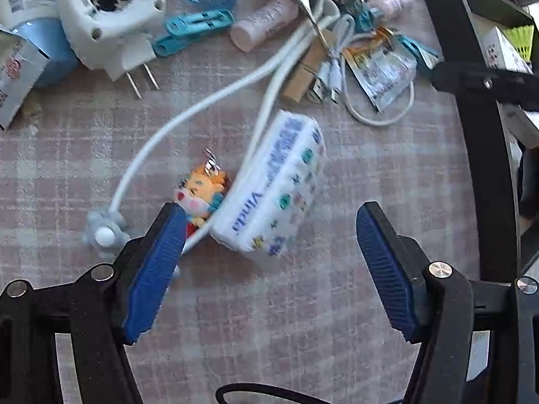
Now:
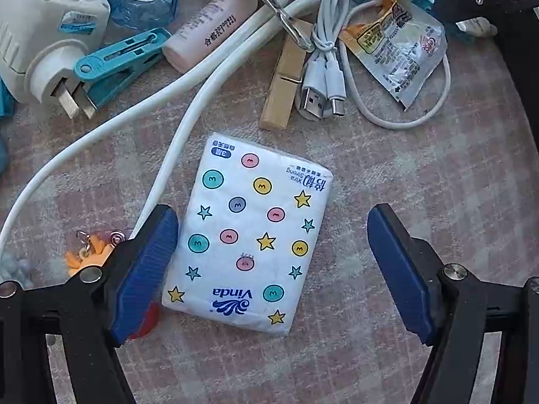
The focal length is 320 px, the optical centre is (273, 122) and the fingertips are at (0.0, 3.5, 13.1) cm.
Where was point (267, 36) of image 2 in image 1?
[309, 42]
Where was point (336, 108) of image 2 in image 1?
[334, 97]
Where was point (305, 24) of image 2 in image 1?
[324, 37]
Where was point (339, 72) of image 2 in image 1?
[339, 74]
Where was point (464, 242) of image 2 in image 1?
[405, 222]
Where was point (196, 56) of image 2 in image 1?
[258, 41]
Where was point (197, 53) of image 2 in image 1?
[259, 39]
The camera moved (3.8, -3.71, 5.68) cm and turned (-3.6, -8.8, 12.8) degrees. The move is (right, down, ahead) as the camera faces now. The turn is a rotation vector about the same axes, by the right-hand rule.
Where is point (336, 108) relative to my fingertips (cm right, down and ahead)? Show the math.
Same point in image 1: (334, 97)
Lens distortion: small
With the camera's turn undone = (334, 97) rotated by (3.6, 8.8, -12.8) degrees = (377, 56)
Shift in y = 56 − 108 = -52 px
Pixels from centre = 56 − 122 = -66 px
Depth = (focal length × move down − pixels from centre × move ahead) ÷ shift = (320 × (-3.71) − (-66) × 5.68) ÷ (-52) = (-1187.2 − (-374.88)) ÷ (-52) = -812.32 ÷ (-52) = 15.6 cm
Right of the camera = (x − centre x) × depth ÷ focal length = (336 − 273) × 15.6 ÷ 320 = 3.1 cm
Down from the camera = (y − centre y) × depth ÷ focal length = (108 − 122) × 15.6 ÷ 320 = -0.7 cm
From the fingertips = (right, down, depth) − fingertips = (3.1, -0.7, 15.6) − (0.0, 3.5, 13.1) = (3.1, -4.2, 2.5) cm
Between the fingers? no
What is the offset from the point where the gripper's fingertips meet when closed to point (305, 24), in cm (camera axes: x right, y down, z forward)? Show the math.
Same point in image 1: (324, 37)
Lens distortion: small
With the camera's turn undone = (324, 37) rotated by (3.6, 8.8, -12.8) degrees = (353, -3)
Shift in x = 353 − 305 = 48 px
Pixels from centre = 353 − 273 = 80 px
Depth = (focal length × move right − pixels from centre × move ahead) ÷ shift = (320 × 3.8 − 80 × 5.68) ÷ 48 = (1216 − 454.4) ÷ 48 = 761.6 ÷ 48 = 15.9 cm
Right of the camera ≈ 1.7 cm
Down from the camera ≈ -5.1 cm
From the fingertips = (right, down, depth) − fingertips = (1.7, -5.1, 15.9) − (0.0, 3.5, 13.1) = (1.7, -8.6, 2.8) cm
Between the fingers? no
